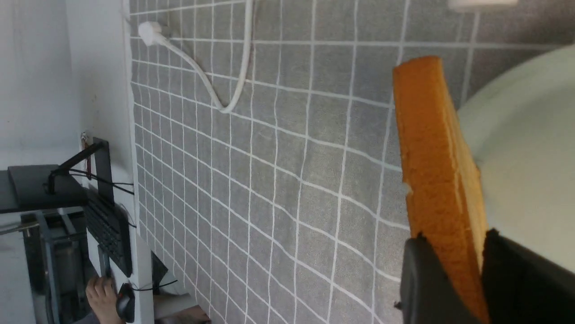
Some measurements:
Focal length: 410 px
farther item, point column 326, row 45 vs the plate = point column 326, row 45
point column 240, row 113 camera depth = 458 millimetres
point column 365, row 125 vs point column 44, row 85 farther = point column 44, row 85
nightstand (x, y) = nightstand not found
